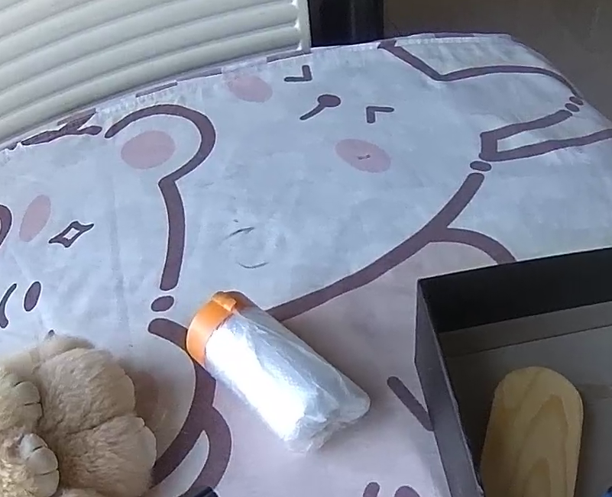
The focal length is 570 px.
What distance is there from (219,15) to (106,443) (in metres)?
0.38

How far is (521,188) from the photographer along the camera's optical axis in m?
0.37

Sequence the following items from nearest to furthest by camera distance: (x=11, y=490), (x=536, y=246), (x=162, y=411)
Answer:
(x=11, y=490) → (x=162, y=411) → (x=536, y=246)

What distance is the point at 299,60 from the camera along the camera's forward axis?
49.2cm

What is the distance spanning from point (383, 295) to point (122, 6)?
0.34 meters

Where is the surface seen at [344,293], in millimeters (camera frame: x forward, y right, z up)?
(326, 22, -26)

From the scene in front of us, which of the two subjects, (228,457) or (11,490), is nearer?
(11,490)

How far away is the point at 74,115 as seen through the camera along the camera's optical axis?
497 mm

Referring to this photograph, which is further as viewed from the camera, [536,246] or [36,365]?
[536,246]

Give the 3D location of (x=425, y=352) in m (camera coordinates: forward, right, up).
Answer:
(0.248, 0.053, -0.046)

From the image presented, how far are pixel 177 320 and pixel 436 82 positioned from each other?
0.955ft

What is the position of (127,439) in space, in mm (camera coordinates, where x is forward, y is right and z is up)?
(251, -88, -86)

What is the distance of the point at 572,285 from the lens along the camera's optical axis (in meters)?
0.25

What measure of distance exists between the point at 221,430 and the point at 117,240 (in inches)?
6.77

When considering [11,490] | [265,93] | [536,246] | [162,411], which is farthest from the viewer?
[265,93]

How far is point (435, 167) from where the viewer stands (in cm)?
39.1

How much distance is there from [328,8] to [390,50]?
0.233 ft

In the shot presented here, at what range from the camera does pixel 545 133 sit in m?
0.40

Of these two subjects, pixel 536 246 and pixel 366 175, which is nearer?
pixel 536 246

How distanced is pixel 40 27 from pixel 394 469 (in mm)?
453

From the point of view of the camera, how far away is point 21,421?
23.2 cm

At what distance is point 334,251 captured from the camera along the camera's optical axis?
349 millimetres

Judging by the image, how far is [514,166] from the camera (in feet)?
1.25
